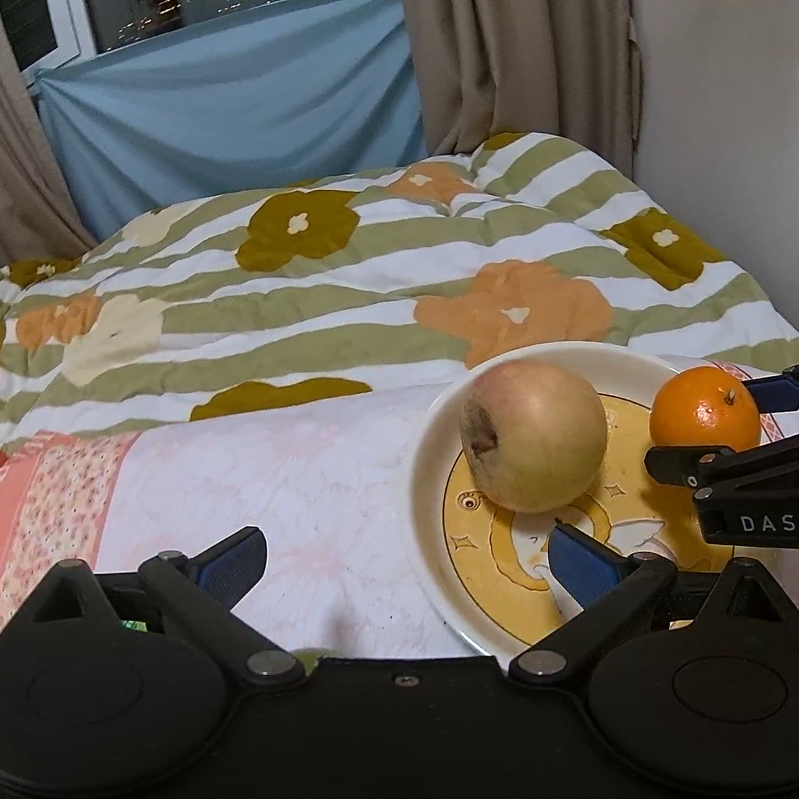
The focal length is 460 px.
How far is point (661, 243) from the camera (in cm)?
69.2
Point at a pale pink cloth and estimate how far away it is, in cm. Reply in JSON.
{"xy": [291, 466], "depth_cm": 27.2}
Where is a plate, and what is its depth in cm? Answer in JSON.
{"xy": [432, 430], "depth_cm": 23.7}
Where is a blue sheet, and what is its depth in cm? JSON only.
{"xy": [229, 123], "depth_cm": 107.3}
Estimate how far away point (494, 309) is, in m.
0.63
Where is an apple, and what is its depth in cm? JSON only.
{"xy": [532, 435], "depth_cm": 18.9}
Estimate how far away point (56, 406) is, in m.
0.65
